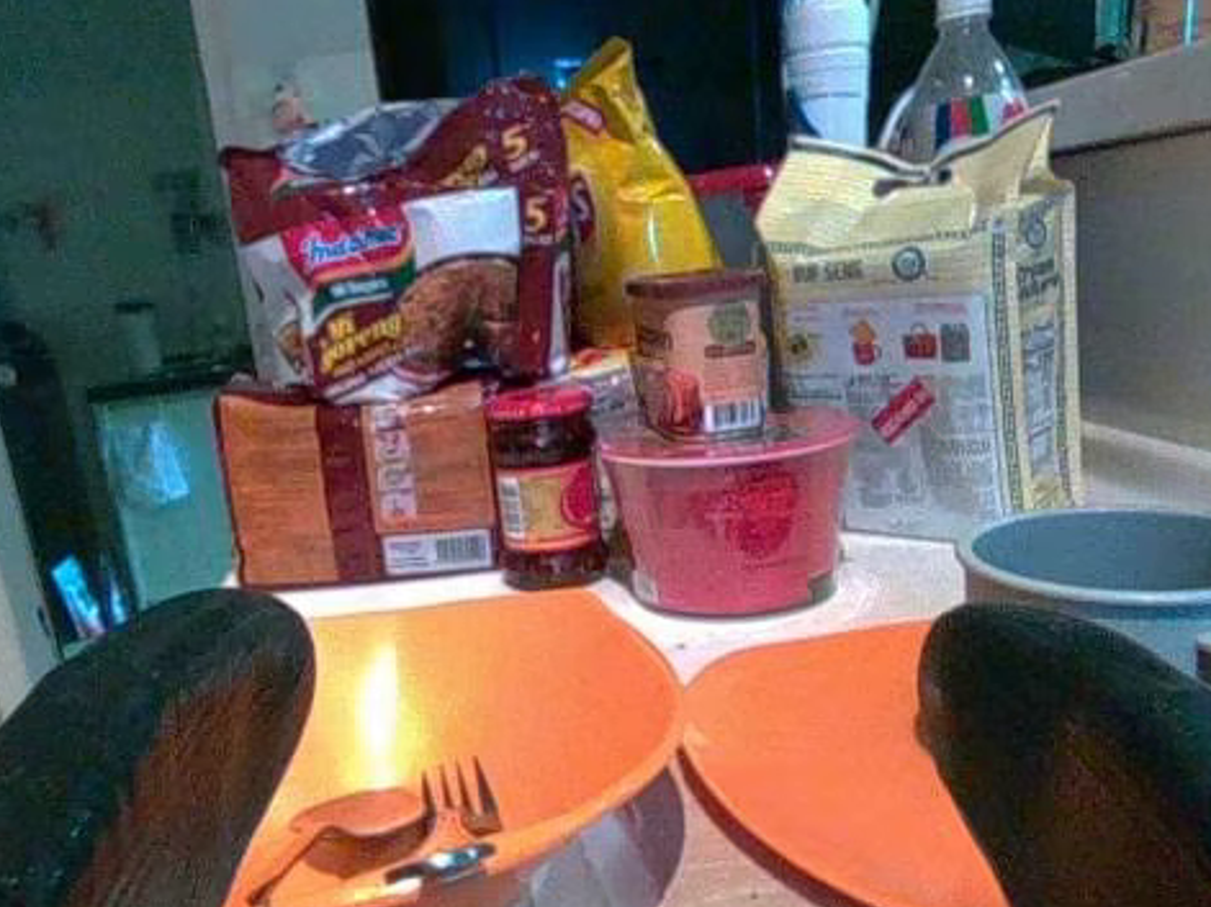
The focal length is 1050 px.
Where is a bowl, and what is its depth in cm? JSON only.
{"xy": [734, 522], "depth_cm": 47.9}
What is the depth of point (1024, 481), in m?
0.534
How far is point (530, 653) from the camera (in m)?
0.363
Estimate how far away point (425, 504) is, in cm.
60.6
